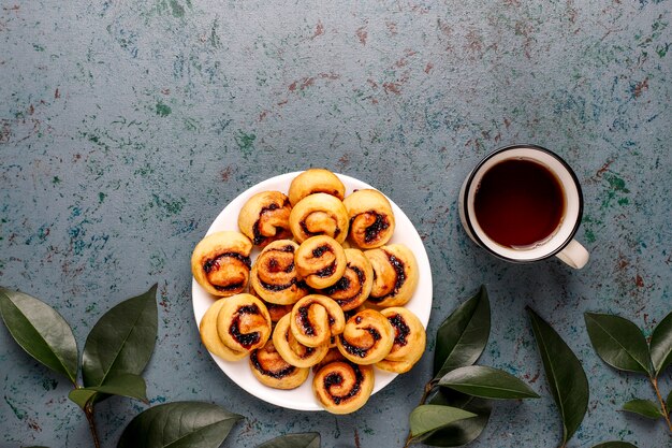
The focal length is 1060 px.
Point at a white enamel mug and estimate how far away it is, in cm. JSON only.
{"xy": [564, 229], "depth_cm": 83.3}
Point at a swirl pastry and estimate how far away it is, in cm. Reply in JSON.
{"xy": [222, 263], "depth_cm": 81.2}
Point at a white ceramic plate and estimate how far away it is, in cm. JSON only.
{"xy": [305, 389], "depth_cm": 83.4}
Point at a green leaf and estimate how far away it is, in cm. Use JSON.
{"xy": [487, 384], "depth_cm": 83.6}
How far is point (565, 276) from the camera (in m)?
0.895
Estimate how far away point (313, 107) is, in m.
0.876
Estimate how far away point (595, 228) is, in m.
0.893
